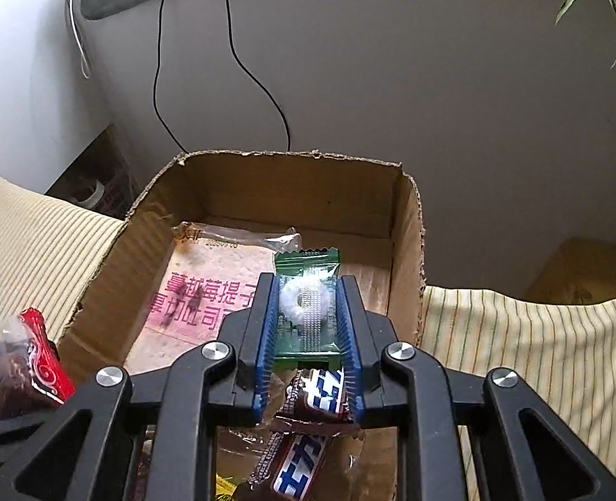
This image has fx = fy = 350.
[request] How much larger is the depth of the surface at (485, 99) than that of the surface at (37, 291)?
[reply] around 5.4 inches
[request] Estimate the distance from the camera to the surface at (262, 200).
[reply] around 9.9 inches
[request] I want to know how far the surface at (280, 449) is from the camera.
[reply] around 5.9 inches
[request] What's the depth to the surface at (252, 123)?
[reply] around 21.0 inches
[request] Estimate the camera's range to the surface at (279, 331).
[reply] around 4.5 inches
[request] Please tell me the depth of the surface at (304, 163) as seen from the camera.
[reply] around 8.6 inches
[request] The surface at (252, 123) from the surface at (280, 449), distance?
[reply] around 19.5 inches
